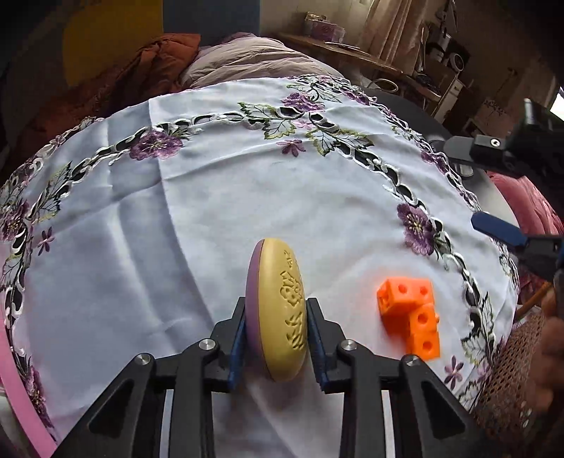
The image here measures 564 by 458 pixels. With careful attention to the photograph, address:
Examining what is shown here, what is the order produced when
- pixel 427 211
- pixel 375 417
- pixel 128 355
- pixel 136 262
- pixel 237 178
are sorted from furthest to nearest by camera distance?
pixel 427 211 > pixel 237 178 > pixel 136 262 > pixel 128 355 > pixel 375 417

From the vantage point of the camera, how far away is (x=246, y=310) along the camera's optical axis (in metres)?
0.095

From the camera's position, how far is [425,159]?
0.262m

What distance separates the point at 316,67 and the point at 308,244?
1.701 ft

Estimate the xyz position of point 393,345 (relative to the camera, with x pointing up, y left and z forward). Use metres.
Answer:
(-0.070, -0.082, 0.126)

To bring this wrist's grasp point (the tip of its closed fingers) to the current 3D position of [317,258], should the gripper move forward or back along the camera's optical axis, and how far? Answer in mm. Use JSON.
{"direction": "forward", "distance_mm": 23}

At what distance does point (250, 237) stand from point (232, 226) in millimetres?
16

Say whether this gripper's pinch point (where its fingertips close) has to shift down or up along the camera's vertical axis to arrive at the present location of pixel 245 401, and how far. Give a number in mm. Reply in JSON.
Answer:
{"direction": "down", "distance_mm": 53}

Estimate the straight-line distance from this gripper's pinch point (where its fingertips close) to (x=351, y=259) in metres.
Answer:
0.067

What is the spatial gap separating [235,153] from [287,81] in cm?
24.8

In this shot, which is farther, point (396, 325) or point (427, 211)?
point (427, 211)

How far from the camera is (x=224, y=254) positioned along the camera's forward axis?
0.143 m

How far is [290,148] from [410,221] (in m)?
0.145

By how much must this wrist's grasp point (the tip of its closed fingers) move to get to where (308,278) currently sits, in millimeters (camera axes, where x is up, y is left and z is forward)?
(13, -21, 14)

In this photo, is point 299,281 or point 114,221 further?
point 114,221

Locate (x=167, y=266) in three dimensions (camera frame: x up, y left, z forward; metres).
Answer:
(-0.014, 0.073, 0.131)

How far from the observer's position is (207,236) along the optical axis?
0.148 meters

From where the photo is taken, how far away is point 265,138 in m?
0.213

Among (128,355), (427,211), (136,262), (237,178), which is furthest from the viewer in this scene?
(427,211)

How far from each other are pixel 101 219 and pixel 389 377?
216 mm

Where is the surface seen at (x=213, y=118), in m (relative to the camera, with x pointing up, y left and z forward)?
(0.155, 0.078, 0.222)

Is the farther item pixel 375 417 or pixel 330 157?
pixel 330 157

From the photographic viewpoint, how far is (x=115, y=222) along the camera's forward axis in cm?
13.9

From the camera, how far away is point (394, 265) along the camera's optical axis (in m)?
0.160

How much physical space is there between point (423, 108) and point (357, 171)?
1.931 m

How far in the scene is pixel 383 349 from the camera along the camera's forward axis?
12.5cm

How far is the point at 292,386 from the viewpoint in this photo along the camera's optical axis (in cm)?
10.7
